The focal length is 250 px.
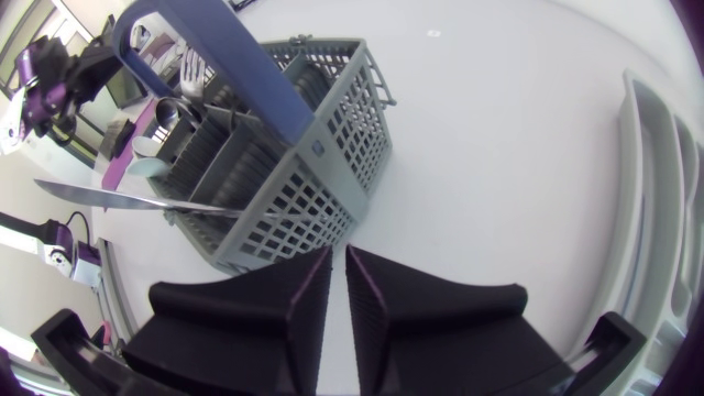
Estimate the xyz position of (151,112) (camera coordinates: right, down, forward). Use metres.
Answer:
(-0.577, -0.220, 0.572)

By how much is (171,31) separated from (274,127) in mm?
2228

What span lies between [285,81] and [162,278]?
336 millimetres

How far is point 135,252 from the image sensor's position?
12.45 inches

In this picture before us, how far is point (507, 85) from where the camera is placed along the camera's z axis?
0.218 metres

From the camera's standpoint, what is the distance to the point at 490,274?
155 mm

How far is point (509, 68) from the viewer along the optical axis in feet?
0.741

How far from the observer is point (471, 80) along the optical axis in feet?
0.775

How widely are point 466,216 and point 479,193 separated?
0.023 meters

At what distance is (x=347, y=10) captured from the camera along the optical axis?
40.8 cm

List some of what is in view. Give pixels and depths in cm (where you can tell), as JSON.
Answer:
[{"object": "knife blade", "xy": [122, 198]}, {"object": "basket", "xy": [292, 177], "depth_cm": 11.7}]

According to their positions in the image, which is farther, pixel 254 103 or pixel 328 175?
pixel 328 175

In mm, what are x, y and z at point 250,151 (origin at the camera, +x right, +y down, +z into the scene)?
(-61, -22, 157)

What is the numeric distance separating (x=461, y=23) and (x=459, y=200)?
0.288 m

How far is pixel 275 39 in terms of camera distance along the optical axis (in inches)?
17.59

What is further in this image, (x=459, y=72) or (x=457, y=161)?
(x=459, y=72)

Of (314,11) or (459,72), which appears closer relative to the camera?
(459,72)

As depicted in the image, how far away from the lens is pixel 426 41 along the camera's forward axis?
0.952 feet
